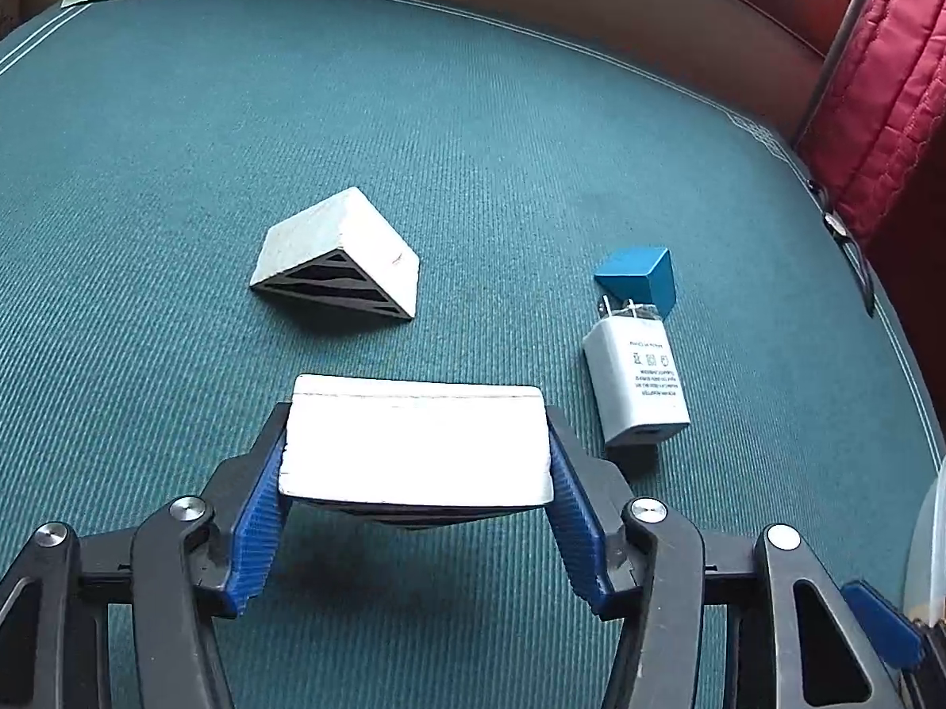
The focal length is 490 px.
Suppose someone mistakenly exchanged the positions of the white charger and the white triangular block @ x=336, y=254. Would the white triangular block @ x=336, y=254 end up on the right or left of the white charger from this camera's view? -> Right.
If you push the white charger toward the centre of the photo, on which side of it are you, right or left? -> Right.
